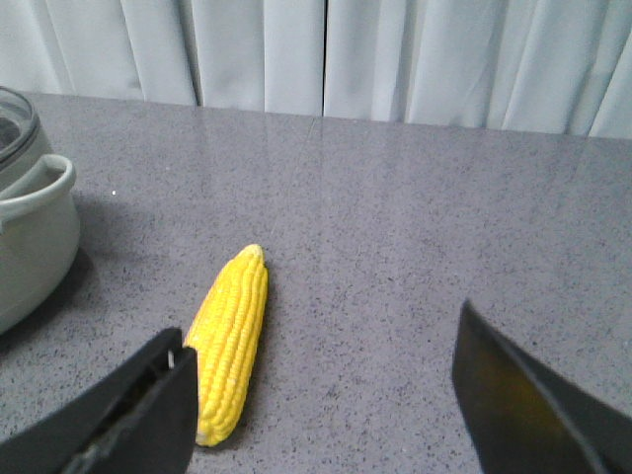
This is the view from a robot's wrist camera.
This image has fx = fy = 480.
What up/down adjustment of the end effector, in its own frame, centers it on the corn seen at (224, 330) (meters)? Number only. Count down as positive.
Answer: 0.112
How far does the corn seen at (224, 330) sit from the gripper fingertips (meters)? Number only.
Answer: 0.227
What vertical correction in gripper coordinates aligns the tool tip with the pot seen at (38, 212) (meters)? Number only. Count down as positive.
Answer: 0.046
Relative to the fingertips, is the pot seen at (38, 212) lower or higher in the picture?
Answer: higher
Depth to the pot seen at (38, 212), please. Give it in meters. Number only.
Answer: 0.357
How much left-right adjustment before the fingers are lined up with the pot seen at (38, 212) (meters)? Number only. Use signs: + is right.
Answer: -0.205
